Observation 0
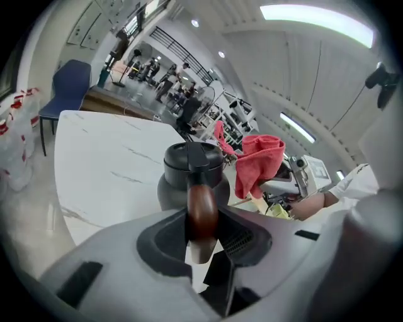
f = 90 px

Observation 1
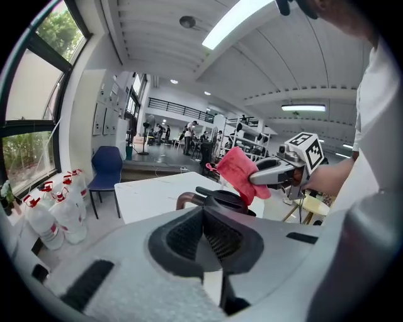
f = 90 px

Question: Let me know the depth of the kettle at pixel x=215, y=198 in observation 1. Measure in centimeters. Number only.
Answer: 18.4

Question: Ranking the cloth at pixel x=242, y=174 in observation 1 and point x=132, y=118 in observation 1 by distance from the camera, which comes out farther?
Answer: point x=132, y=118 in observation 1

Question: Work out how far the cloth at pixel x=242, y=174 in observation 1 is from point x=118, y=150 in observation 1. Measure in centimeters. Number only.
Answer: 151.7

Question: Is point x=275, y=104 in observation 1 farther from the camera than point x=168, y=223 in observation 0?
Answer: yes

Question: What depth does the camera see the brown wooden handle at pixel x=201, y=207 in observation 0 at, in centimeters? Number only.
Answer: 7.6

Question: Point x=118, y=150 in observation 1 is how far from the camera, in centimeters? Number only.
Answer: 106.6

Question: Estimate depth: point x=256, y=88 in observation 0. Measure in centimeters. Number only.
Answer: 239.8

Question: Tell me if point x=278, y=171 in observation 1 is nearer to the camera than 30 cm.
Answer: yes

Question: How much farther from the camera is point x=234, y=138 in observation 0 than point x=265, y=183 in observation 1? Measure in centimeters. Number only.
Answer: 347.2

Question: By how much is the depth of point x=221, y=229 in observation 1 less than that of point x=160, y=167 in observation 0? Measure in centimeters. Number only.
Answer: 27.8

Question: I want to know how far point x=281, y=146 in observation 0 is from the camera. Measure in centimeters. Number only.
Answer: 10.9

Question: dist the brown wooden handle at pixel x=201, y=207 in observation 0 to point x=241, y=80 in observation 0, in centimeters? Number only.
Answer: 367.5

